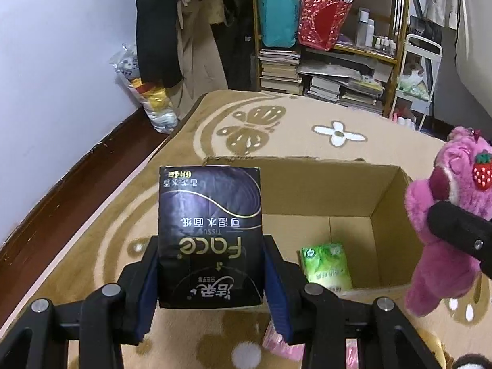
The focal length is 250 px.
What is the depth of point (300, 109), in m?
0.539
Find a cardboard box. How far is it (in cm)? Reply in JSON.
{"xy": [351, 203], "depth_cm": 29.7}
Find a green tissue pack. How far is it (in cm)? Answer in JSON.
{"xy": [324, 261], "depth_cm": 25.6}
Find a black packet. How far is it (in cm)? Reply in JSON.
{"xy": [209, 243], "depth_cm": 10.1}
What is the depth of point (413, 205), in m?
0.097
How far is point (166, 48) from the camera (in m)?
0.953
